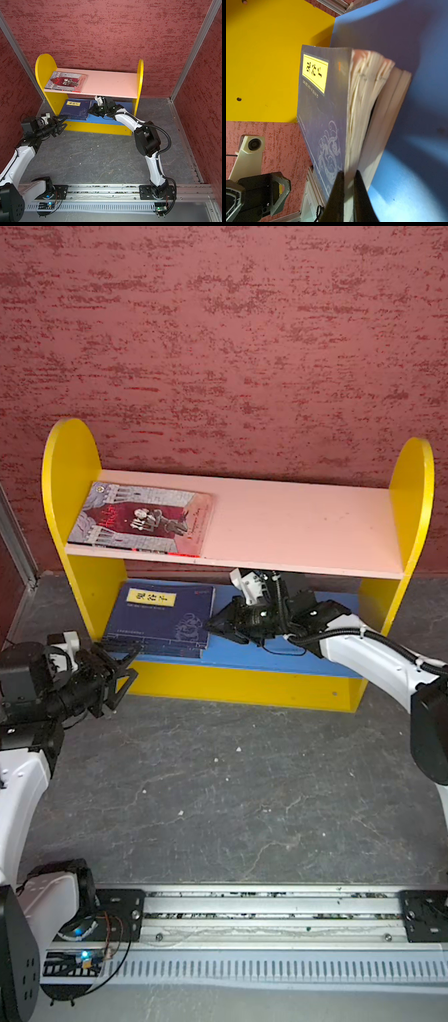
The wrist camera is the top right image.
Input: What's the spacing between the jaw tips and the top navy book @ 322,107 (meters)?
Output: The top navy book @ 322,107 is 0.064 meters away.
